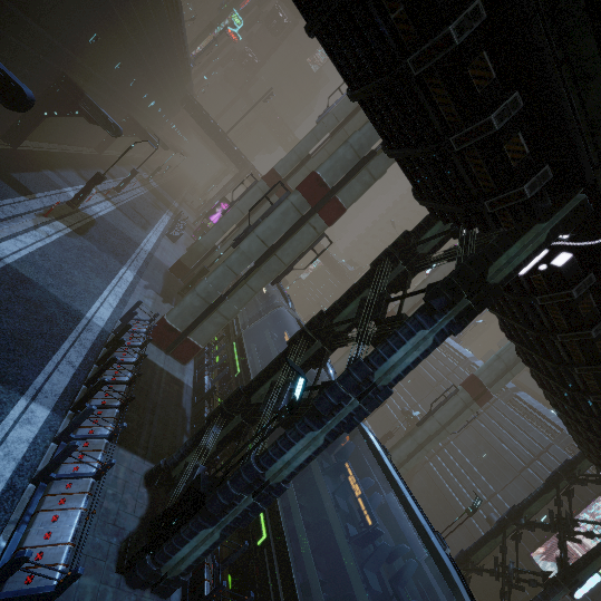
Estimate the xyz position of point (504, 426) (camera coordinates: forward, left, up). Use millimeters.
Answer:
(30615, -18104, -11157)

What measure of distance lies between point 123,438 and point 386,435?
89.3 ft

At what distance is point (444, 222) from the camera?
7.99m

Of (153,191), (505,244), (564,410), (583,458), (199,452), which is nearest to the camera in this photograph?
(505,244)

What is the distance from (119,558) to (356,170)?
48.2 feet

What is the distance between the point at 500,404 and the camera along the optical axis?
32.2 metres

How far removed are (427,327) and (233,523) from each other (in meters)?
5.72

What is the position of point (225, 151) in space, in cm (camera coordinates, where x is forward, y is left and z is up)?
(5486, 1115, 2254)

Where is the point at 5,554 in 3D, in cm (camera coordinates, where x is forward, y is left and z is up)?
(614, 495, -427)

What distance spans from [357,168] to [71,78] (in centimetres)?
1775

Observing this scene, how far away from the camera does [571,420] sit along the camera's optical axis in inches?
445

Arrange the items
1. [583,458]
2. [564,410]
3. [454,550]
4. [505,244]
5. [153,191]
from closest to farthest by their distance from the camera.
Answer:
[505,244]
[564,410]
[583,458]
[454,550]
[153,191]

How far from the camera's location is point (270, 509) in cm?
998

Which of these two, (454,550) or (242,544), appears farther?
(454,550)

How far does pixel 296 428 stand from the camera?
7083 mm

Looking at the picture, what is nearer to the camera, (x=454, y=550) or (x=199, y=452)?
(x=199, y=452)

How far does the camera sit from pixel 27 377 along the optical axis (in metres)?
9.47

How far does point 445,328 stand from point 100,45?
25.0 m

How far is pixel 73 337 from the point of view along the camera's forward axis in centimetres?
1209

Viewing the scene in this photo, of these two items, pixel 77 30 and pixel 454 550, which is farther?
pixel 454 550

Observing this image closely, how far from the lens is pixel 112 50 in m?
22.7

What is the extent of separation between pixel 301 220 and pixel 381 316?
28.7 feet

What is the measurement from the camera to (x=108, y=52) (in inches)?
889
